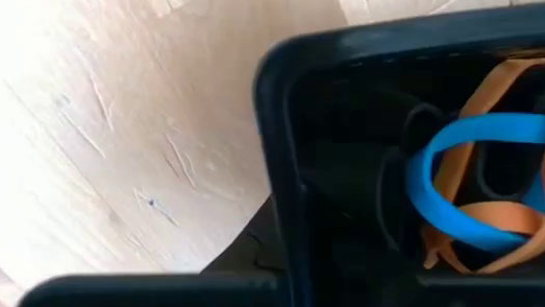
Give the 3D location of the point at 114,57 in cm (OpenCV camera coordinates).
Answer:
(-4.5, -2.7, 9.3)

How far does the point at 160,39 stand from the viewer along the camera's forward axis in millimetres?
92

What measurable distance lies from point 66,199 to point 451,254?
0.114 meters

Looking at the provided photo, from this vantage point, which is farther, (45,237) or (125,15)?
(45,237)

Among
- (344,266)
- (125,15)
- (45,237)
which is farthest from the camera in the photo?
(45,237)

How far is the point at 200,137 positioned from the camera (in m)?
0.103

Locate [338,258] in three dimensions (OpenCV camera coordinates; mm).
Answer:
(13, 21, 69)

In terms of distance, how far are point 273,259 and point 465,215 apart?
1.97 inches

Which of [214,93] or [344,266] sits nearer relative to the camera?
[344,266]

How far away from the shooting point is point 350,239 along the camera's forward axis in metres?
0.072

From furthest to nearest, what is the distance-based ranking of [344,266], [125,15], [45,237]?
1. [45,237]
2. [125,15]
3. [344,266]

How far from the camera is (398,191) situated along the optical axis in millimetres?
85

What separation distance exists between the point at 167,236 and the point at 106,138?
0.126 ft

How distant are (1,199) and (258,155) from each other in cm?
8.4

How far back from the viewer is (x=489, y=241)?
81mm

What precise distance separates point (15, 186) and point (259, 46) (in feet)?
0.289

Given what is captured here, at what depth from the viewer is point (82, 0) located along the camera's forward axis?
8.7 cm

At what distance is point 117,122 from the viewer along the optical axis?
0.100m

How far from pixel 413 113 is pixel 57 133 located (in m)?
0.100

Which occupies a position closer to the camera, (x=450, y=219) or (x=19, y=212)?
(x=450, y=219)

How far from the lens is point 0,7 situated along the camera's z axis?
86 mm

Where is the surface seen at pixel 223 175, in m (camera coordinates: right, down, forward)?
(-0.016, 0.007, 0.108)

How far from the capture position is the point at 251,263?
6.1cm
